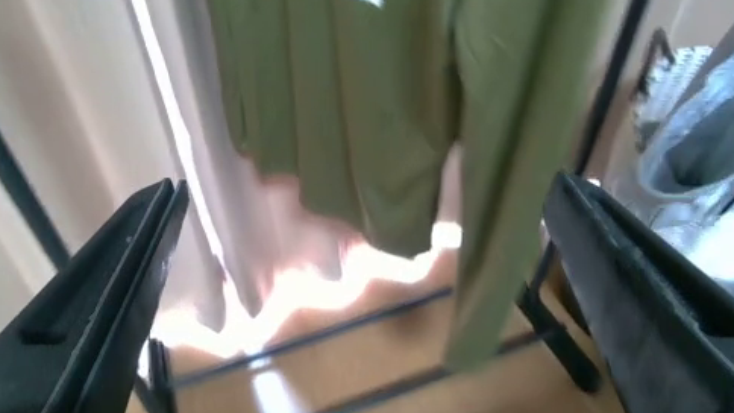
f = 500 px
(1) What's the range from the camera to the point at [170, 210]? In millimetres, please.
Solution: 146 mm
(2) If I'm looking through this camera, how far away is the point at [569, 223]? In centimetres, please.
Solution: 15.6 cm
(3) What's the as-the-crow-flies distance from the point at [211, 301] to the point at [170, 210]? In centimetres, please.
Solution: 78.5 cm
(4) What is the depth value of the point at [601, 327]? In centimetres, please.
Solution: 13.8 cm
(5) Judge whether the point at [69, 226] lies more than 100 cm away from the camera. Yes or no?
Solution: No
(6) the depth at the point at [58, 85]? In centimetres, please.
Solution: 59.9 cm
